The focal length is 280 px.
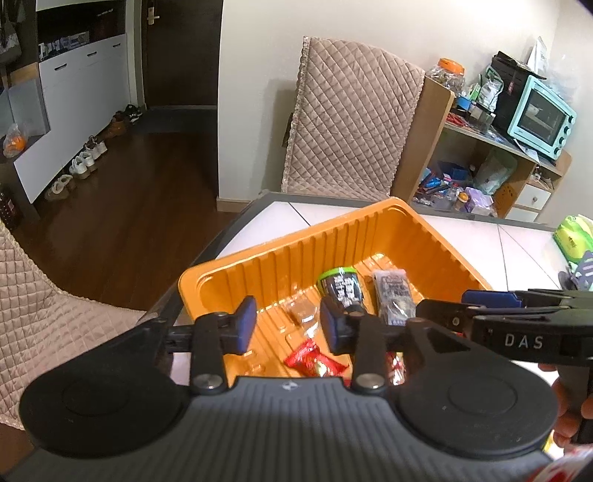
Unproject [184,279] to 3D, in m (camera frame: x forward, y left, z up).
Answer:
(0.207, 0.084, -0.036)

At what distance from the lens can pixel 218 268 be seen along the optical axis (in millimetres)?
221

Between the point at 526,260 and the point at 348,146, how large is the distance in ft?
2.349

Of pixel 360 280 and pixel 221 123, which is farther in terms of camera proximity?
pixel 221 123

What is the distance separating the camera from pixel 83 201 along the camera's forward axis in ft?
4.535

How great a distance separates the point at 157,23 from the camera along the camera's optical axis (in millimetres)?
1825

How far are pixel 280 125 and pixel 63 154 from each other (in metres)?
1.602

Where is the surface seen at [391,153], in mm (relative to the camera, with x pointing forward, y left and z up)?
(957, -382, 302)

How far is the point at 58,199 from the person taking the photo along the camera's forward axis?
1.346 metres

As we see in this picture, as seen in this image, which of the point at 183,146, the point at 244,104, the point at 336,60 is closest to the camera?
the point at 336,60

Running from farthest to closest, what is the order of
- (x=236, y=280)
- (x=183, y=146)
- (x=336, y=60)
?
(x=183, y=146), (x=336, y=60), (x=236, y=280)

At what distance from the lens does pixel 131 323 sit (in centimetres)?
53.6

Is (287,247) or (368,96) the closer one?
(287,247)

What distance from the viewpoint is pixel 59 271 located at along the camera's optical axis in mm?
1021

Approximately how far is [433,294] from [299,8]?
1049mm

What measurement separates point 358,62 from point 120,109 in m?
2.357

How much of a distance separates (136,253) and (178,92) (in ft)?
6.336

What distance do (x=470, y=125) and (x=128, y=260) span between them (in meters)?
1.540

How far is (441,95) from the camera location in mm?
700

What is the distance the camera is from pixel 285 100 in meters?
1.073

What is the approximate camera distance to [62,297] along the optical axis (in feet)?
1.765

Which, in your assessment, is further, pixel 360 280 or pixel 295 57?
pixel 295 57

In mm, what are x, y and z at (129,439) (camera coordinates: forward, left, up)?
(36, 31, -40)
